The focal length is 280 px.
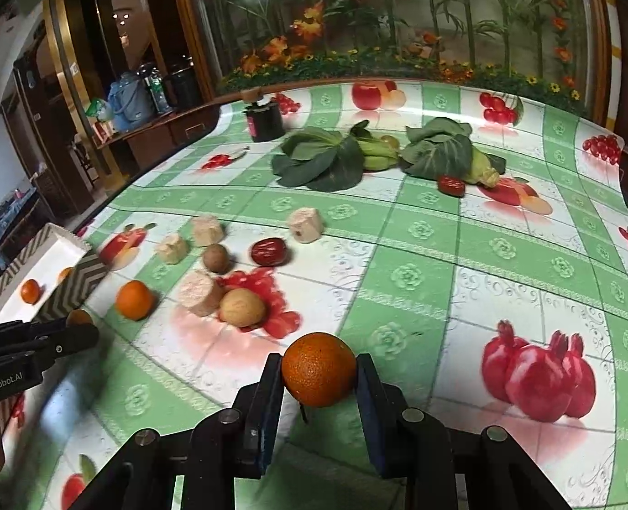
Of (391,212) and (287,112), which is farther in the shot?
(287,112)

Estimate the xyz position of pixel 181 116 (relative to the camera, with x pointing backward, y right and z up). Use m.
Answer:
(-1.203, -0.666, 0.730)

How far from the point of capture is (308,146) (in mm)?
289

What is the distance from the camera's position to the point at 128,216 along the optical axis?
0.327 m

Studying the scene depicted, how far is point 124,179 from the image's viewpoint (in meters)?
1.731

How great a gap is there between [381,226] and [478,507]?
0.195 m

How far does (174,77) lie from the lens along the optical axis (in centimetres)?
109.2

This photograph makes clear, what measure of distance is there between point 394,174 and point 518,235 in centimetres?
14.0

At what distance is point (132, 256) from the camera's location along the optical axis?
249 millimetres

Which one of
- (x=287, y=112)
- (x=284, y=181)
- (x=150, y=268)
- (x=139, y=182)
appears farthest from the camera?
(x=287, y=112)

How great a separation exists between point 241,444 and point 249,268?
14.7cm

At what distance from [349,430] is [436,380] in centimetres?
5.1

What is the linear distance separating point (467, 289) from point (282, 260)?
12.5 cm

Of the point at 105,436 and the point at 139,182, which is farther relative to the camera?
the point at 139,182

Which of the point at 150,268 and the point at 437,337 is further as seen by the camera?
the point at 150,268

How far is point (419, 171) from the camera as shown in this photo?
0.261m

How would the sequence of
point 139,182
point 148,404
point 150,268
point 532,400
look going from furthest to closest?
point 139,182
point 150,268
point 148,404
point 532,400

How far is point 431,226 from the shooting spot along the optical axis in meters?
0.208

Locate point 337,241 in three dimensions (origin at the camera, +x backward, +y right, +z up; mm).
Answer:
(-208, 18, 10)

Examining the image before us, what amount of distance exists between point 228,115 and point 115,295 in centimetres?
48.1

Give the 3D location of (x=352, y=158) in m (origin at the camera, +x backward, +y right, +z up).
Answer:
(-0.274, 0.039, 0.099)

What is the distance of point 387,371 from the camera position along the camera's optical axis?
5.12 inches

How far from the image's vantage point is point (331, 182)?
0.274m
